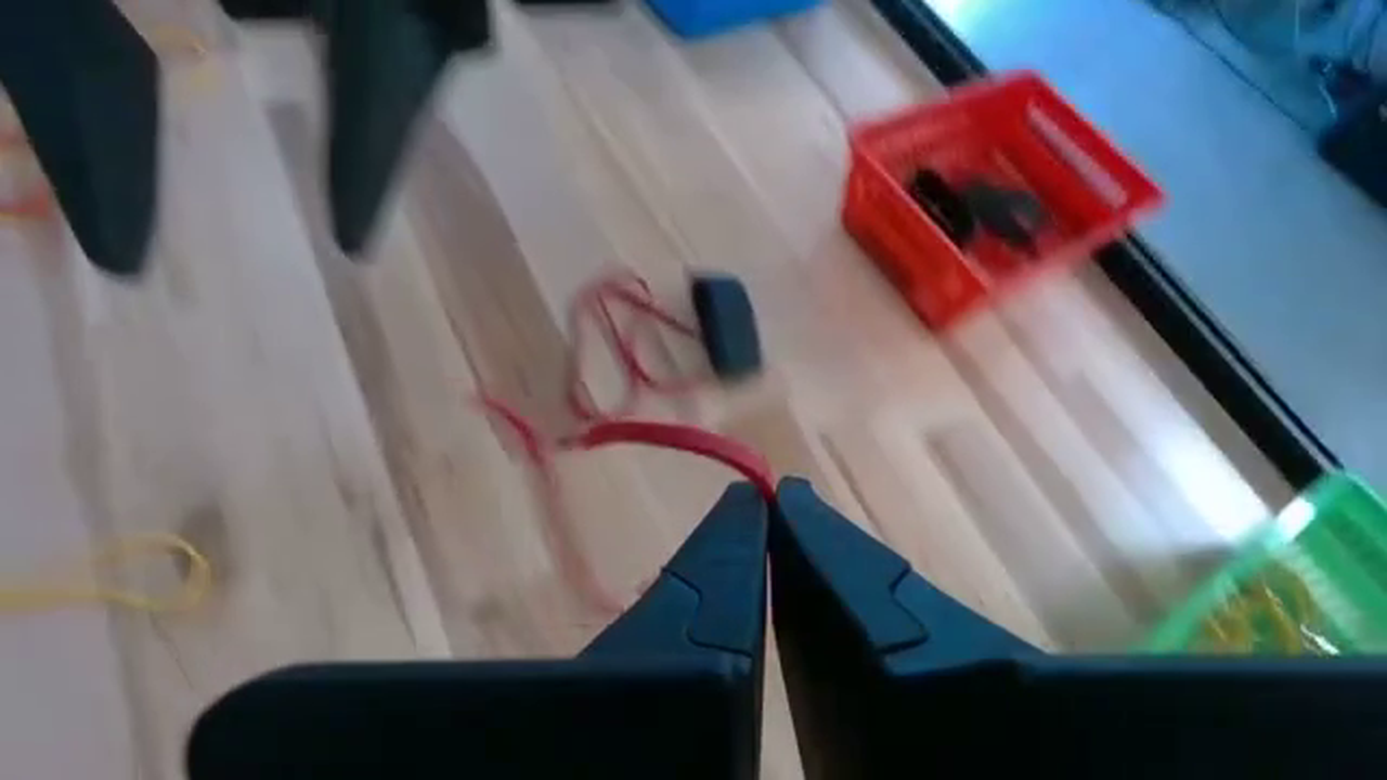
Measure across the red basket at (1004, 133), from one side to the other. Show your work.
True size ~ 11.1 cm
Edge pixels: (949, 98), (1034, 276)
Size in pixels = sqrt((1034 - 949)**2 + (276 - 98)**2) = 197 px
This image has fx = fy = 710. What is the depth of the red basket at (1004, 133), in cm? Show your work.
Distance from the camera = focal length * true size / size in pixels = 710 * 11.1 / 197 = 40.0 cm
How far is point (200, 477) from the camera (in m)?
0.26
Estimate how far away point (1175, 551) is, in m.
0.33
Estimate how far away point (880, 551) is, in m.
0.08
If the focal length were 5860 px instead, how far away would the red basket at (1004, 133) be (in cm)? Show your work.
Distance from the camera = focal length * true size / size in pixels = 5860 * 11.1 / 197 = 330.2 cm
